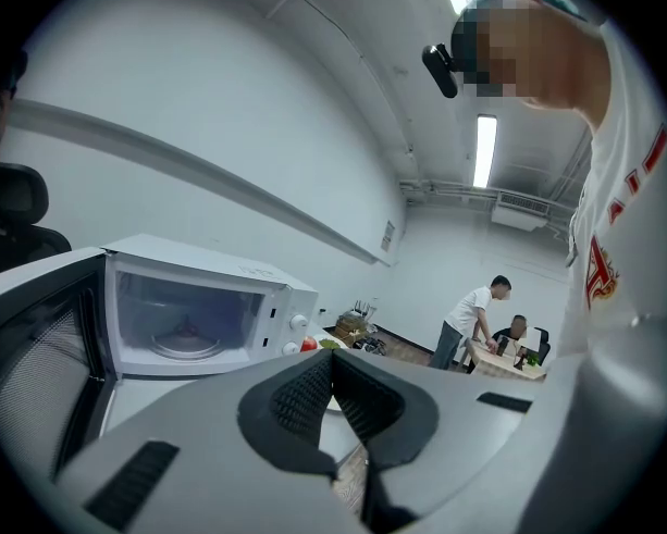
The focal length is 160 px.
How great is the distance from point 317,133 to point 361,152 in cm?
80.0

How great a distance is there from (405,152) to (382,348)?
313.3cm

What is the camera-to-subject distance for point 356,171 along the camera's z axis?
1930mm

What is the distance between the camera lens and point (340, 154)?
5.430 feet

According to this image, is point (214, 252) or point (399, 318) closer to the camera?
point (214, 252)

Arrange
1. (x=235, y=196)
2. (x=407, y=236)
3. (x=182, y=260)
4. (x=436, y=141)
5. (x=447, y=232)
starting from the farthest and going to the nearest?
(x=407, y=236) → (x=447, y=232) → (x=436, y=141) → (x=235, y=196) → (x=182, y=260)

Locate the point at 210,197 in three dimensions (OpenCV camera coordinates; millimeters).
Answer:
(-918, -529, 1004)

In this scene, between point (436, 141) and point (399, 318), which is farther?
point (399, 318)

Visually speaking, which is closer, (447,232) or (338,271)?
(338,271)

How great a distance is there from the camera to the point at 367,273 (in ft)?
10.22

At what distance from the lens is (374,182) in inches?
90.87

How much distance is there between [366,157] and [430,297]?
9.477ft

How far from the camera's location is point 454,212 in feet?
9.95

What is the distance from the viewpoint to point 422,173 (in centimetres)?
264.4

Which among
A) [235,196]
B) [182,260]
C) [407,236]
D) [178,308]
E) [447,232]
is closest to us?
[182,260]

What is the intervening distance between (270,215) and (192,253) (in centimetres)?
124.4

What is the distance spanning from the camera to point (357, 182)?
6.566ft

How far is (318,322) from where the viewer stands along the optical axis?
237.2 centimetres

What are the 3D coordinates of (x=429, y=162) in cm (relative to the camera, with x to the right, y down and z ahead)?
(167.6, -182.8, 236.9)

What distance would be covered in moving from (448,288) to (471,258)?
2.567 ft

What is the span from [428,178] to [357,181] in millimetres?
1840

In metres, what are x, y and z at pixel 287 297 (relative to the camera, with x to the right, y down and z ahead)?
(-0.101, 0.067, 0.350)

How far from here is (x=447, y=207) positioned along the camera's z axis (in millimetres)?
3117
